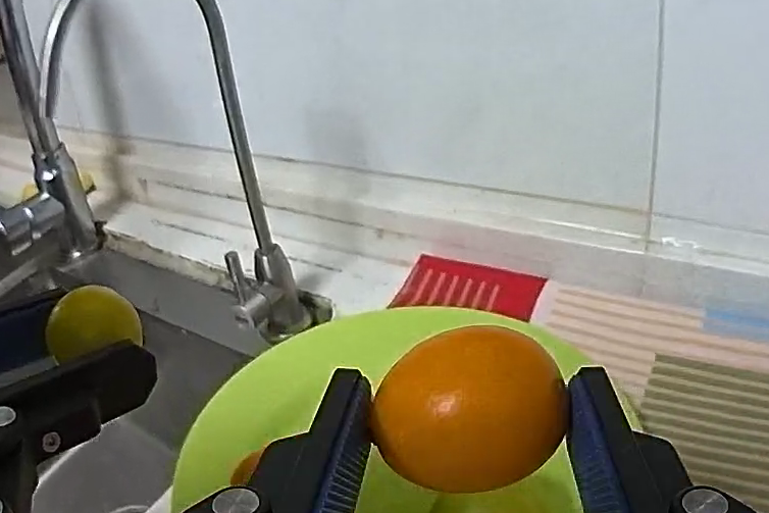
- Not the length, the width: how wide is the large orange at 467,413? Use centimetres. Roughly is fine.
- 4cm
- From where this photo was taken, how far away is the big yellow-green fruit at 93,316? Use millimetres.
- 147mm
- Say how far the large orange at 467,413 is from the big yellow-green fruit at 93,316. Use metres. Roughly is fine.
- 0.11m
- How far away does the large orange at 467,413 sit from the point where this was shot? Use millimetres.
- 107mm
